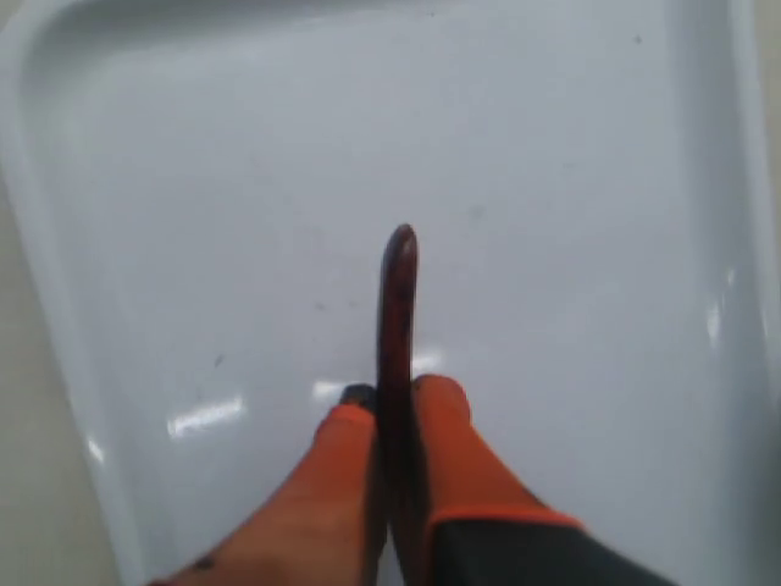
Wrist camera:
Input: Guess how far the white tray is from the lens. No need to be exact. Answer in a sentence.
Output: The camera is 16 centimetres from the white tray.
